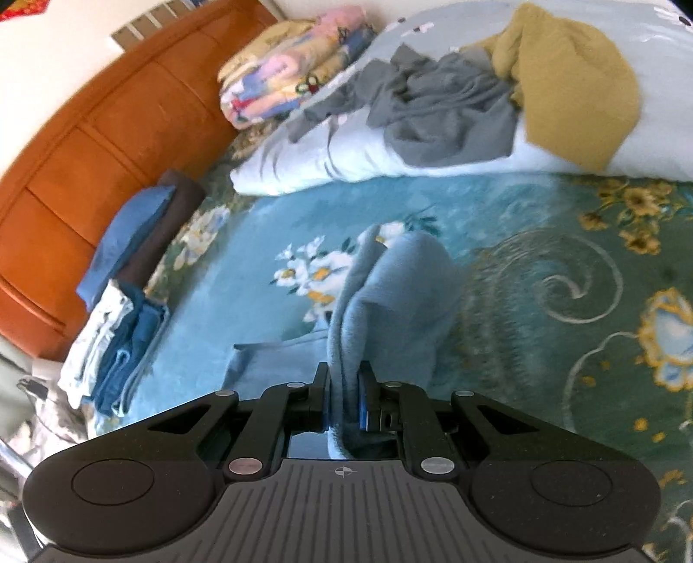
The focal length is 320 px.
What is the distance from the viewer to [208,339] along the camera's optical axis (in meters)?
0.45

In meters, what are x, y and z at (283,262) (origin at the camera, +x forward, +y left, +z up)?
(0.451, 0.084, 0.049)

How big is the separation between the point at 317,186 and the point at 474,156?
0.886 feet

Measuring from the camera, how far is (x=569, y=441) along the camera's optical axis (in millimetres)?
56

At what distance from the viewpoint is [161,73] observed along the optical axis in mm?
857

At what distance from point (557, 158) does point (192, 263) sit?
26.86 inches

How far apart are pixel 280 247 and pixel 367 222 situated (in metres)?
0.15

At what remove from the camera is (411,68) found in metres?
0.36

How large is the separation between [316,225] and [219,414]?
39.9cm

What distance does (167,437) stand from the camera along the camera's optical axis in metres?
0.06

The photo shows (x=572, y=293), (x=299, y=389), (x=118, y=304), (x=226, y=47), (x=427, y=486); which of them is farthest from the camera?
(x=226, y=47)

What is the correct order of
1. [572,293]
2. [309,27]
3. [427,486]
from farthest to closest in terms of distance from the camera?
1. [309,27]
2. [572,293]
3. [427,486]

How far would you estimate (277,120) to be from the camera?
2.897 feet

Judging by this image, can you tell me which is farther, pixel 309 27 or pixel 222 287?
pixel 309 27

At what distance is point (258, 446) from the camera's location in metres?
0.06

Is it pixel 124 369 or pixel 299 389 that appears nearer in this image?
pixel 299 389

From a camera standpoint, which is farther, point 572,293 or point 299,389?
point 572,293

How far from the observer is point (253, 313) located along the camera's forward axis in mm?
425

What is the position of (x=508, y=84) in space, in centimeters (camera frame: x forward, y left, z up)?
(27.7, -19.0, 24.4)

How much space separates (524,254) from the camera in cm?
24.5

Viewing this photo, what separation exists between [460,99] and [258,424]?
374 millimetres

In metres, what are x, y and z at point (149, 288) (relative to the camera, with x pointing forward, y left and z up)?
(0.741, 0.503, 0.023)

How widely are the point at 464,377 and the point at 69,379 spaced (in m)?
0.66
